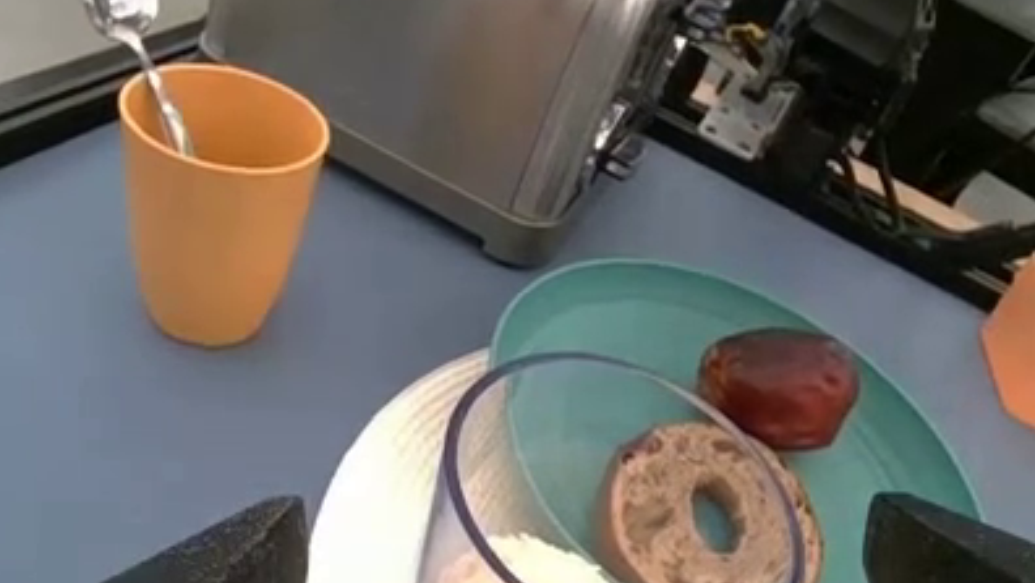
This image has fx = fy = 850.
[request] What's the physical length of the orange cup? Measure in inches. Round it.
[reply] around 5 inches
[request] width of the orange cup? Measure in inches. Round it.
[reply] around 3 inches
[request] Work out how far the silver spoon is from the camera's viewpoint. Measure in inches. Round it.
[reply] around 13 inches
